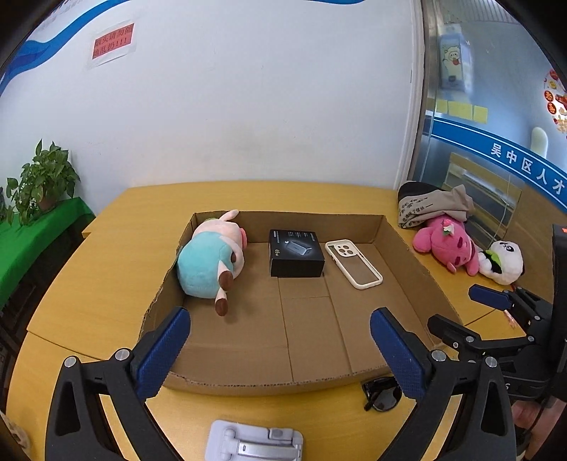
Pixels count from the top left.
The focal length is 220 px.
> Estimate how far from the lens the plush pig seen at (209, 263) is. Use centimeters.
Approximately 30.4 cm.
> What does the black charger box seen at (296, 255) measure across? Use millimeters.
Approximately 103 mm.
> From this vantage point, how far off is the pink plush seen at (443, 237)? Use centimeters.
Approximately 46.3 cm.
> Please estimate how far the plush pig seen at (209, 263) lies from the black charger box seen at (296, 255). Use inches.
Approximately 6.6 in.
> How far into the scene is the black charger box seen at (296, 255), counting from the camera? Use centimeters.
Approximately 40.6 cm.
